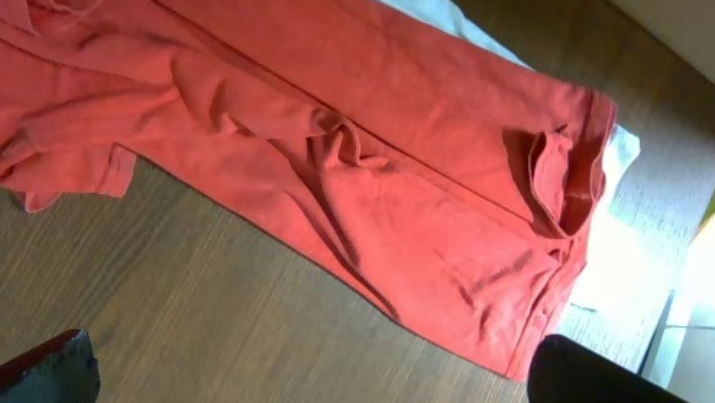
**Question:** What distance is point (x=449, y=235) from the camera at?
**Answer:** About 34.3 centimetres

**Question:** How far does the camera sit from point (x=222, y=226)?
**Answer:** About 29.6 centimetres

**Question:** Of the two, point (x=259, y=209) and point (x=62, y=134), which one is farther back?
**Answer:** Point (x=259, y=209)

